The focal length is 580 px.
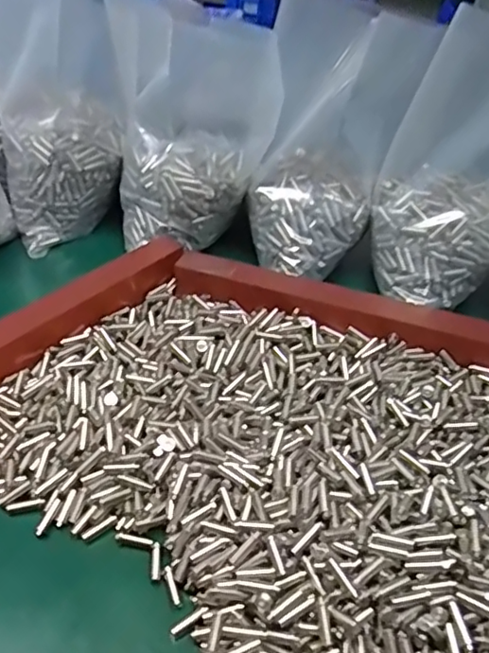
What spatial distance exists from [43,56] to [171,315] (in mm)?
236

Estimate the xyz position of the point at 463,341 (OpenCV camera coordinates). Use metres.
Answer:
(0.161, 0.011, 0.428)

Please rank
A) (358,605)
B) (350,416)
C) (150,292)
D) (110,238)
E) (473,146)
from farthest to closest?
(110,238)
(150,292)
(473,146)
(350,416)
(358,605)

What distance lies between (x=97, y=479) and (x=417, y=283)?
285 mm

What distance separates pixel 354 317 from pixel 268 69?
7.91 inches

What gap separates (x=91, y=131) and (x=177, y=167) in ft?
0.309

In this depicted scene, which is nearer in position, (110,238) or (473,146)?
(473,146)

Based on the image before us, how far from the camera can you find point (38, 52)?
47.2 centimetres

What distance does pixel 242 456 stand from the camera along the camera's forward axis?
0.344 m

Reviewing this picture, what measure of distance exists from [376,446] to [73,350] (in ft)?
0.736

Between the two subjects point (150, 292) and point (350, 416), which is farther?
point (150, 292)

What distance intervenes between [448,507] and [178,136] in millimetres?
358

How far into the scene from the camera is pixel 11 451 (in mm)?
356

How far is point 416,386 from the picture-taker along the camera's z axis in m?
0.401

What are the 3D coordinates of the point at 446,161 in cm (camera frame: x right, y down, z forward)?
(15.6, -12.7, 44.9)

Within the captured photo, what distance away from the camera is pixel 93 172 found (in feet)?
1.718

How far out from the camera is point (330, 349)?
43.8 centimetres

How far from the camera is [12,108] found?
0.524m

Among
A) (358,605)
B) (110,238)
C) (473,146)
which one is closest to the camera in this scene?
(358,605)

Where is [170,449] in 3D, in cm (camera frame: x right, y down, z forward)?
(-4.4, 7.3, 34.3)

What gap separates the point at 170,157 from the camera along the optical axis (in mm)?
500

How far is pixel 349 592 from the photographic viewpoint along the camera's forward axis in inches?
11.10

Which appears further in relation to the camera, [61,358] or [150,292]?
[150,292]
